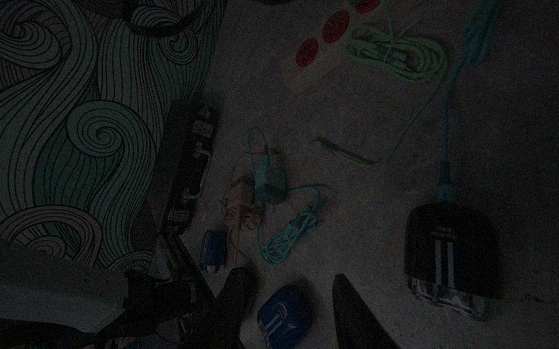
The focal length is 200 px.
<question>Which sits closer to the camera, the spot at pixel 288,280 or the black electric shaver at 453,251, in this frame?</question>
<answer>the black electric shaver at 453,251</answer>
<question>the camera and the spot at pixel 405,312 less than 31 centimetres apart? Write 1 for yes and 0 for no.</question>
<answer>1</answer>
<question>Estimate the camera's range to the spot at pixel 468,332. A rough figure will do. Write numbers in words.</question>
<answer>fifteen centimetres</answer>
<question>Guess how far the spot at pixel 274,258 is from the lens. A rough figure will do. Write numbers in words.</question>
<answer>twenty-seven centimetres</answer>
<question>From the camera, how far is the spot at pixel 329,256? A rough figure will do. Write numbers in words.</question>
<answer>twenty-three centimetres</answer>
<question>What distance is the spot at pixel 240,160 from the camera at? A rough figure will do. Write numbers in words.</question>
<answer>thirty-nine centimetres</answer>
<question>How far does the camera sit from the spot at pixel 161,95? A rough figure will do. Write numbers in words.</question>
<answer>fifty-seven centimetres</answer>
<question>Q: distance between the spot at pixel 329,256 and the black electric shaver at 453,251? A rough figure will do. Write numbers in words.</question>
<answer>twelve centimetres</answer>
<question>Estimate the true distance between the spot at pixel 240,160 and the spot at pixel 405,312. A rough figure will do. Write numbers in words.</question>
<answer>thirty-two centimetres</answer>
